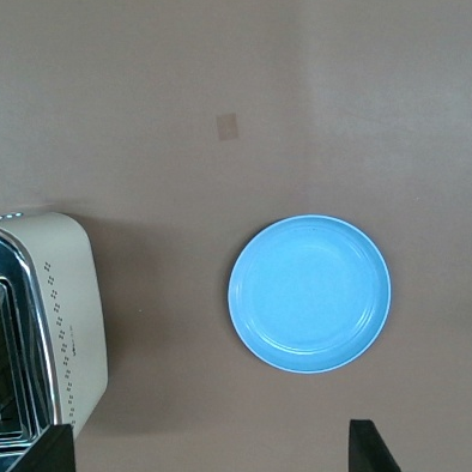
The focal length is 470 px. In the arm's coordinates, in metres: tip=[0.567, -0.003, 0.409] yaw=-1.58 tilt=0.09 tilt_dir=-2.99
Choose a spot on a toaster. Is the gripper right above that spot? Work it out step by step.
Toaster: at (7, 278)
Spot straight below the gripper: (231, 248)
Offset right in the image ≈ -0.187 m
Offset up in the image ≈ 0.006 m, after correcting for the viewing angle (in raw pixels, the point is below the landing spot)
Image right, in the arm's axes = (cos(yaw), sin(yaw)) = (cos(-1.58), sin(-1.58)) = (-0.009, -1.000)
Image up, in the arm's axes = (-sin(yaw), cos(yaw)) = (1.000, -0.009)
Move = offset right × image right + offset up × image up = -0.187 × (-0.009, -1.000) + 0.006 × (1.000, -0.009) = (0.008, 0.187) m
Target = tip + move = (0.567, -0.003) + (0.008, 0.187) = (0.575, 0.184) m
Length of the move = √(0.008² + 0.187²) = 0.187 m
Lined up (within 0.02 m)? 0.187 ≥ 0.02, so no
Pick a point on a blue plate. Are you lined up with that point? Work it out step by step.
Blue plate: at (308, 294)
Spot straight below the gripper: (231, 248)
Offset right in the image ≈ 0.095 m
Offset up in the image ≈ -0.058 m
Image right, in the arm's axes = (cos(yaw), sin(yaw)) = (cos(-1.58), sin(-1.58)) = (-0.009, -1.000)
Image up, in the arm's axes = (-sin(yaw), cos(yaw)) = (1.000, -0.009)
Move = offset right × image right + offset up × image up = 0.095 × (-0.009, -1.000) + (-0.058) × (1.000, -0.009) = (-0.059, -0.094) m
Target = tip + move = (0.567, -0.003) + (-0.059, -0.094) = (0.508, -0.097) m
Length of the move = √((-0.059)² + (-0.094)²) = 0.111 m
Lined up (within 0.02 m)? 0.111 ≥ 0.02, so no
